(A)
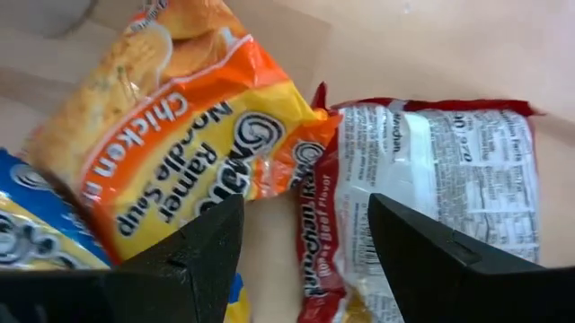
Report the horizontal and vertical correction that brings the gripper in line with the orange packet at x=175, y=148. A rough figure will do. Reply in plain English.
You'd go 5 centimeters to the left and 2 centimeters up.
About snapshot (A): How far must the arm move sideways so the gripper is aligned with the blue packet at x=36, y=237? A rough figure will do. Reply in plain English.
10 centimeters to the left or so.
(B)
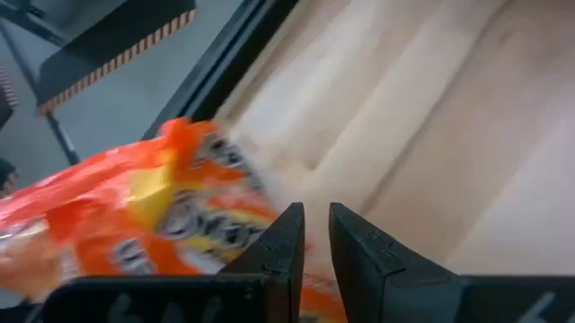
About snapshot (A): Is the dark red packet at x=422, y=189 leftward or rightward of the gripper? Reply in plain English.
Should be right.
